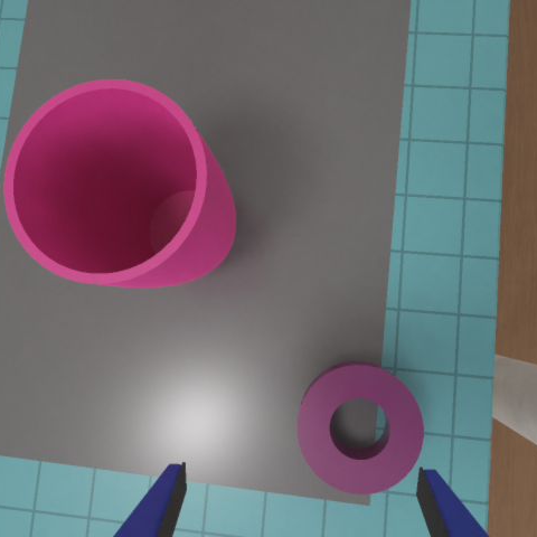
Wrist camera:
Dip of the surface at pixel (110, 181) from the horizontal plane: 84 degrees
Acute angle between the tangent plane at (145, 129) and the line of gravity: 2 degrees
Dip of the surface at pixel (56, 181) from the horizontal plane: 89 degrees
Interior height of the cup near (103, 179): 10.4 centimeters
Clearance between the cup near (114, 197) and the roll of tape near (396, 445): 8.2 centimeters
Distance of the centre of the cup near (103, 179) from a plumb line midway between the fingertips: 12.3 centimeters
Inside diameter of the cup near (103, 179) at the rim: 7.0 centimeters
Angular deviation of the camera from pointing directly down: 9 degrees
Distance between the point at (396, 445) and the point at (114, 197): 19.9 centimeters
